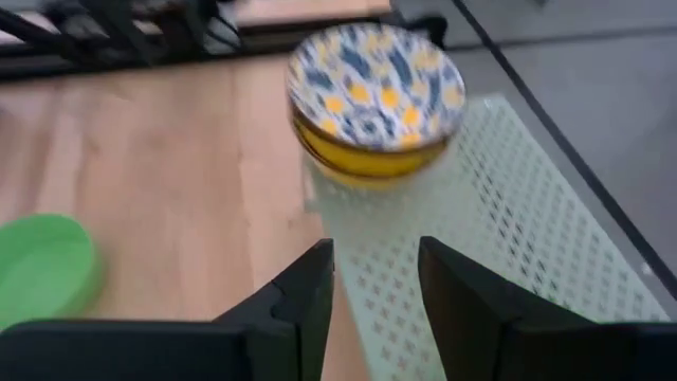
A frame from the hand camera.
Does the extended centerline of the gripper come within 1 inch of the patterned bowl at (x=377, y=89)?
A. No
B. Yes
A.
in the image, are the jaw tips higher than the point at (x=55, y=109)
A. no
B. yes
A.
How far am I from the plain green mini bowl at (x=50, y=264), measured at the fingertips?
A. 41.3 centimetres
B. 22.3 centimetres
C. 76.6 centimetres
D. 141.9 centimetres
A.
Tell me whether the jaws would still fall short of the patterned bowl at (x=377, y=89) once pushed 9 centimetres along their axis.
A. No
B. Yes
B.
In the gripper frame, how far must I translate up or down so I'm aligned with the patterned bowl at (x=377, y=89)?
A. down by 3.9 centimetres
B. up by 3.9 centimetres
B.
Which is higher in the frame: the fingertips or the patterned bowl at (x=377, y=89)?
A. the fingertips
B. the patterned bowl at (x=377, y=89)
B.
